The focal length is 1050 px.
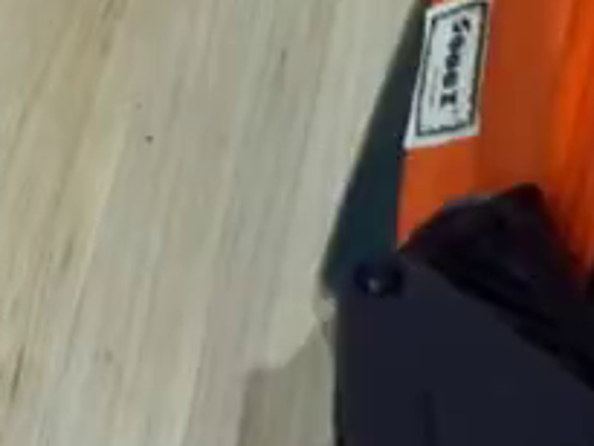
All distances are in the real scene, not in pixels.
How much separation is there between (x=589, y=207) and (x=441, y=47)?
0.064 metres

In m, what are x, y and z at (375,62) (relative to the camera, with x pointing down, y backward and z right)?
(-0.044, -0.284, 0.021)

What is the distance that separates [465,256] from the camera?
0.160 metres

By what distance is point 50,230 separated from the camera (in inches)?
10.18

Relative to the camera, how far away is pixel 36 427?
0.795 ft

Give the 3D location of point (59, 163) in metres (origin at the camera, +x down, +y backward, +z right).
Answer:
(-0.015, -0.265, -0.059)

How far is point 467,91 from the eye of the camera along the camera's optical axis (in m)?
0.228

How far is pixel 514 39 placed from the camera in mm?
212

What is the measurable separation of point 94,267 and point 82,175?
0.97 inches

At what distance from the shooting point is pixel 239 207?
0.871 ft

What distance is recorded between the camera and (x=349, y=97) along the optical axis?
0.917 ft

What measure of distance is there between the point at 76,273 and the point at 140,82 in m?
0.054

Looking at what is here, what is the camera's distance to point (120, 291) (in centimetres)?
25.5

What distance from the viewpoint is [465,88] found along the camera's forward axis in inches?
9.02

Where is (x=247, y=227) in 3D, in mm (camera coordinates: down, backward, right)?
(1, -264, -12)

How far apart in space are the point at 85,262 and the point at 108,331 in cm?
1.8

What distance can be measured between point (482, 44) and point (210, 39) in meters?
0.084
